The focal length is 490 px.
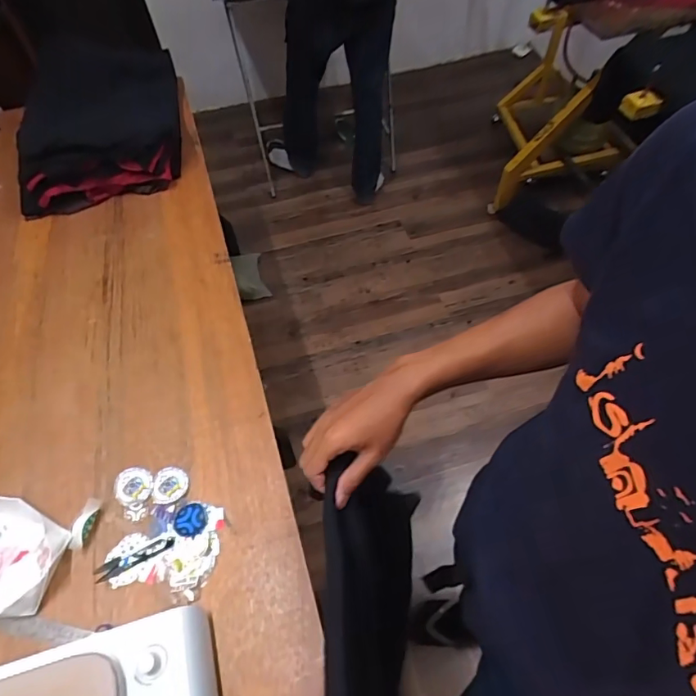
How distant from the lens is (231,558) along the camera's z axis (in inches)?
29.24

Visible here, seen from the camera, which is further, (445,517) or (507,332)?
(445,517)

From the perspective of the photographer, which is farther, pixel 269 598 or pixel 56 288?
pixel 56 288

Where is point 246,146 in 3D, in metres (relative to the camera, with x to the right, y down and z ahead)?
(-0.501, -0.988, 2.417)

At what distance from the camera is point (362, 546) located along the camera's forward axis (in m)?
1.024

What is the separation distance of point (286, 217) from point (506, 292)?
40.30 inches

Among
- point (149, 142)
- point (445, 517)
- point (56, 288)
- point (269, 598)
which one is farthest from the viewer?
point (445, 517)

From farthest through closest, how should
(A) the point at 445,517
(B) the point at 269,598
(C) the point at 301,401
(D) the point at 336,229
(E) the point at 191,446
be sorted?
(D) the point at 336,229 → (C) the point at 301,401 → (A) the point at 445,517 → (E) the point at 191,446 → (B) the point at 269,598

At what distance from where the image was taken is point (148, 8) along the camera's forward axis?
2.095 m

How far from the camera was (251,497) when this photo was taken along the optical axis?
794 mm

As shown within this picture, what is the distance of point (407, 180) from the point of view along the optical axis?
2.409 meters

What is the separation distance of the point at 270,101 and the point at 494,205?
1.290m

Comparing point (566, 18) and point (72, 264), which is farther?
point (566, 18)

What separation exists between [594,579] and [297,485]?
1.262 m

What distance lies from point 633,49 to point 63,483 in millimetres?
2014

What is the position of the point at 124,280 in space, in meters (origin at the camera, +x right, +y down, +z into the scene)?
(-0.477, -0.144, 1.048)

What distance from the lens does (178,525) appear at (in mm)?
765

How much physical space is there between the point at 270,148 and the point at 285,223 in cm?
47.2

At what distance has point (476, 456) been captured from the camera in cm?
161.7

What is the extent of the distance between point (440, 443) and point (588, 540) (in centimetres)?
130.5

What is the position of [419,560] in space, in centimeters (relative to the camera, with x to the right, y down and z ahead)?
(21.0, 62.3, 144.2)

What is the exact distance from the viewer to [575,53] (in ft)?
7.587

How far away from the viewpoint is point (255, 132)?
97.62 inches
